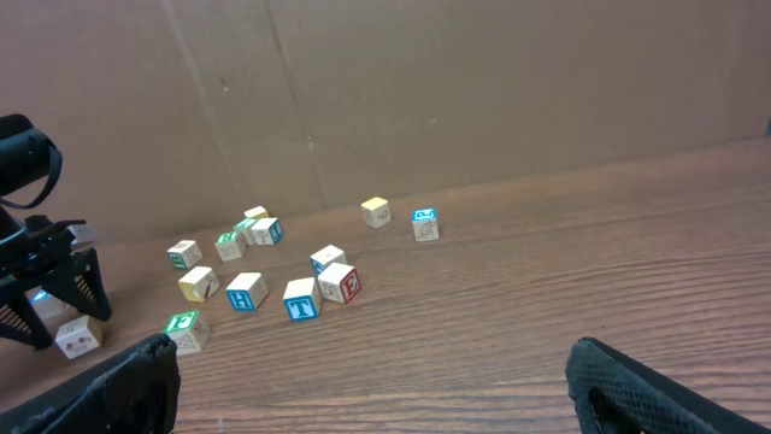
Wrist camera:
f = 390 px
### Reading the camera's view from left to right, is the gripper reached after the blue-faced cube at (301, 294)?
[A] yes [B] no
[A] yes

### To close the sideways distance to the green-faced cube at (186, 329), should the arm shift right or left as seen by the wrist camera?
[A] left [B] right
[A] left

